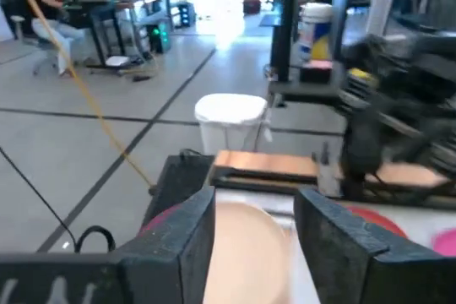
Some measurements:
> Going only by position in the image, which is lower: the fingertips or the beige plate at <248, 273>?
the beige plate at <248, 273>
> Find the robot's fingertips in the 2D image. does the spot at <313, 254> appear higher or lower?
lower
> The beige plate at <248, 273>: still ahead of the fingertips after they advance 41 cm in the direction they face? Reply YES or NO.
NO
